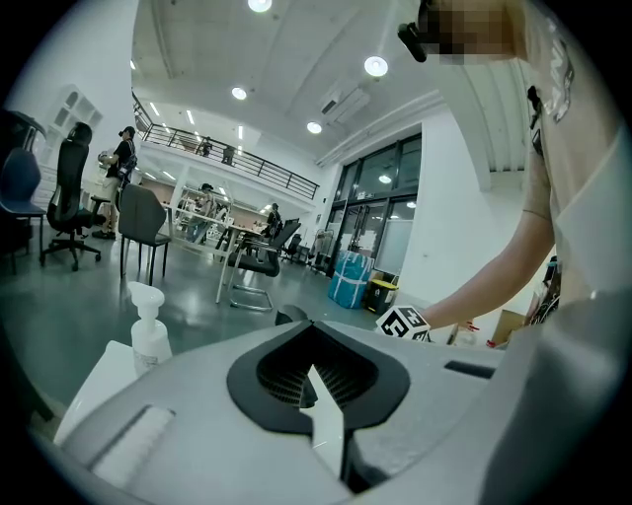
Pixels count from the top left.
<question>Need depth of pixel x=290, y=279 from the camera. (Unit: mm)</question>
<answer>3214</answer>
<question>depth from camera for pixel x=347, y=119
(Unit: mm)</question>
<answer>4268</answer>
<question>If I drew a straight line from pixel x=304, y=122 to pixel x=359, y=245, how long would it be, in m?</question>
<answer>5.217</answer>
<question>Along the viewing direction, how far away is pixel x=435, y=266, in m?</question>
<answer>2.047</answer>
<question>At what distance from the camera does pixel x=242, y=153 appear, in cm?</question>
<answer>573.8</answer>
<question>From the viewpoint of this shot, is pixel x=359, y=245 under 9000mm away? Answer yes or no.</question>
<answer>Yes</answer>
